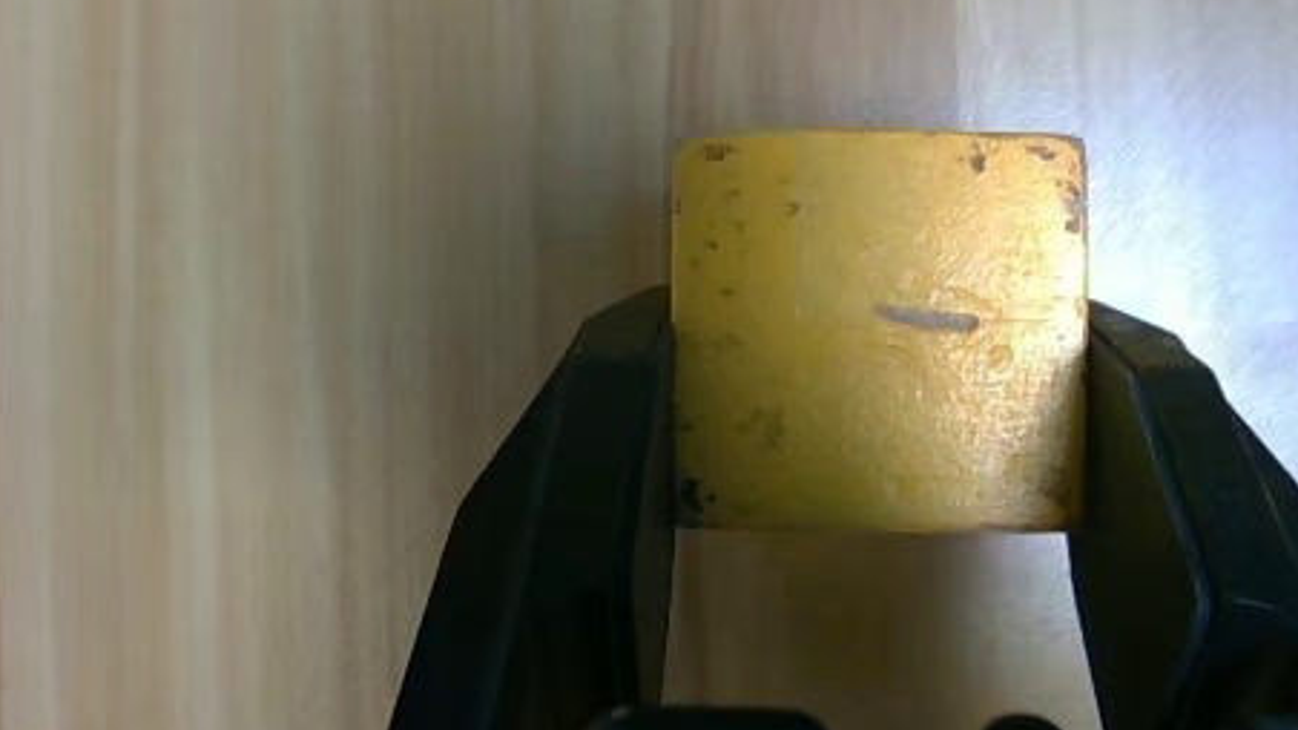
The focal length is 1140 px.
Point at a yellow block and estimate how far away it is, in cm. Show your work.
Pixel: (883, 288)
Endpoints: (676, 331), (1084, 331)
Size in pixels = 1084 - 676 = 408 px
True size ≈ 3.8 cm
Depth = focal length × true size / size in pixels = 1140 × 3.8 / 408 = 10.6 cm
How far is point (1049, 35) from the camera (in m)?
0.156
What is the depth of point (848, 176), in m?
0.107
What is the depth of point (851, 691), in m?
0.157
